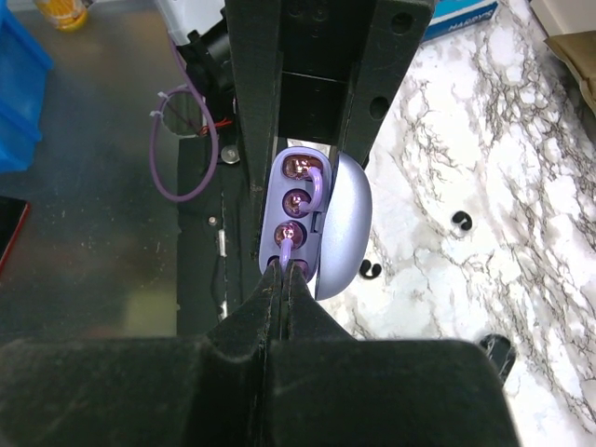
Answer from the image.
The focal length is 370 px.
point 404,73 distance from lens = 14.6 cm
proximity winner point 554,320 vs point 195,142 = point 554,320
est. distance point 195,142 to point 374,182 = 26.5 cm
depth to point 374,182 = 50.0 cm
point 554,320 → point 404,73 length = 42.3 cm
point 459,160 camera depth = 50.5 cm
d(point 20,28, point 459,160) = 66.1 cm
point 161,108 z-depth = 55.5 cm
